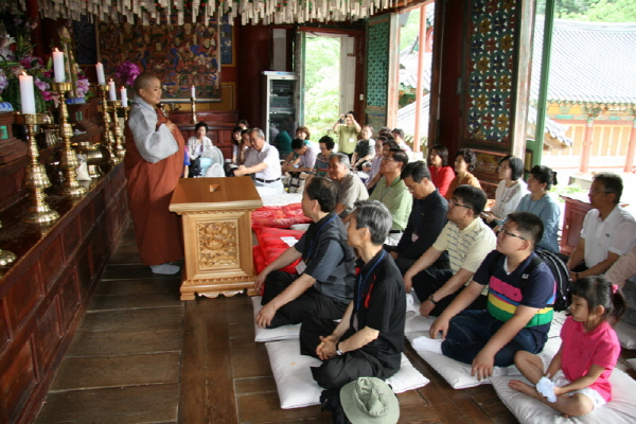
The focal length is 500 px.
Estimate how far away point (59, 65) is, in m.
2.627
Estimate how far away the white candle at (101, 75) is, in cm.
402.3
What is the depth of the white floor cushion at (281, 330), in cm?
262.7
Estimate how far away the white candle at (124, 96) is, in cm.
439.1
